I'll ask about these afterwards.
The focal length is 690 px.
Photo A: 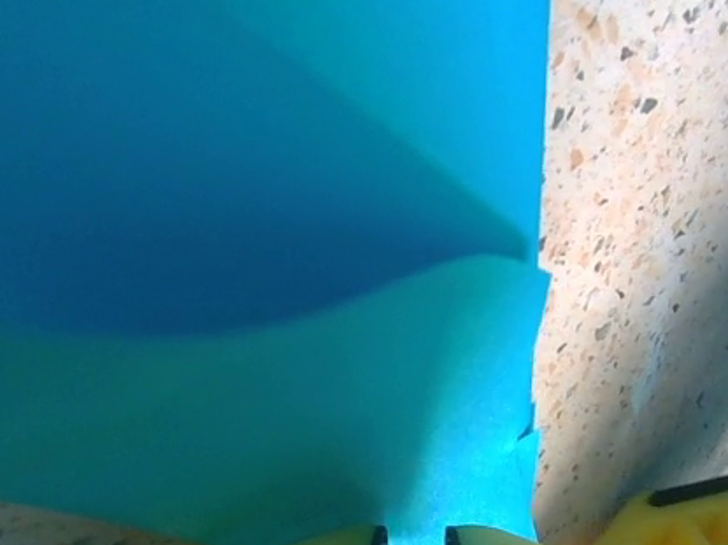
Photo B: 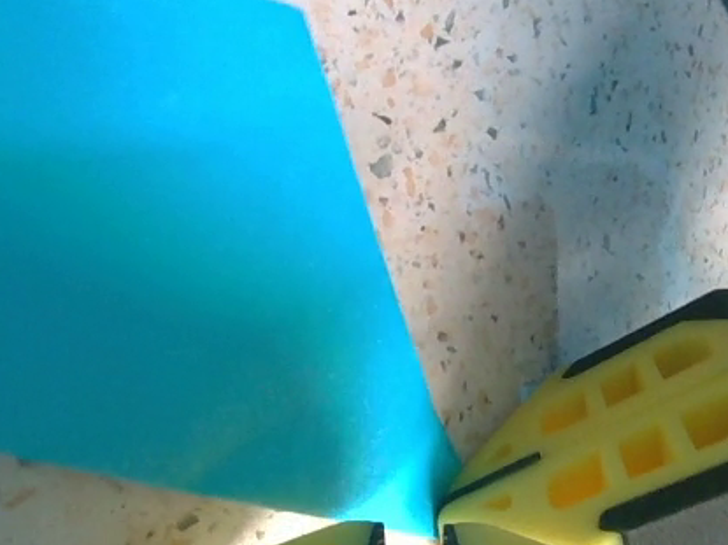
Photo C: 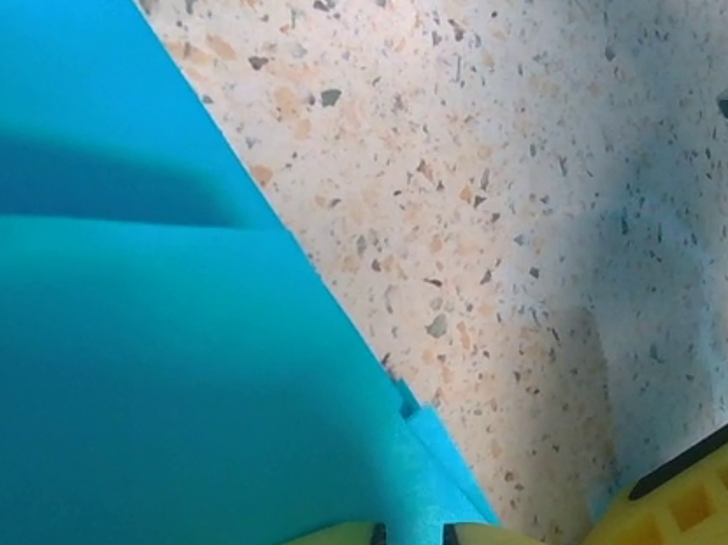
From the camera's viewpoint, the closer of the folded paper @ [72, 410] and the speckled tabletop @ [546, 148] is the folded paper.
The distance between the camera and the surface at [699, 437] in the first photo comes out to 18.2 cm.
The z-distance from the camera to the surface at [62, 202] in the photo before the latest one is 7.6 cm.
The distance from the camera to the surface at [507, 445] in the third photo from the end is 10.7 cm.
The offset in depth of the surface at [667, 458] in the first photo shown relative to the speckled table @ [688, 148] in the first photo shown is 6.1 cm.
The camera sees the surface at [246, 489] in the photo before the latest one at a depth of 9.6 cm.
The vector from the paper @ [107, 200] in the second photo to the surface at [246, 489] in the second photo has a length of 4.4 cm.
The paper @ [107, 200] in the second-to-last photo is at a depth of 7.9 cm.
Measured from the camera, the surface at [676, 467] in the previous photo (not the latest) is 9.5 cm away.
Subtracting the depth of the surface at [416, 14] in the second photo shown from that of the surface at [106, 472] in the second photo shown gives -2.5 cm.
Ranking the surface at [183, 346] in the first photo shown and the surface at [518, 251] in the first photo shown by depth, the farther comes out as the surface at [518, 251] in the first photo shown.
